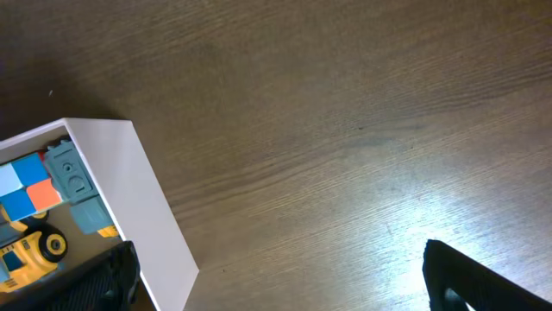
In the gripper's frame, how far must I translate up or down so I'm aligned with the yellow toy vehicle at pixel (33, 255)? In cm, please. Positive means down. +13.2
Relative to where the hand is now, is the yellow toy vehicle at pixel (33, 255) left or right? left
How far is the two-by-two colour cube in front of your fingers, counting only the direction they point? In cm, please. 14.1
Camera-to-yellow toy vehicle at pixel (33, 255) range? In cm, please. 27.3
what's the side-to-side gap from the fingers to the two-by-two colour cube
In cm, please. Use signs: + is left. +22.3
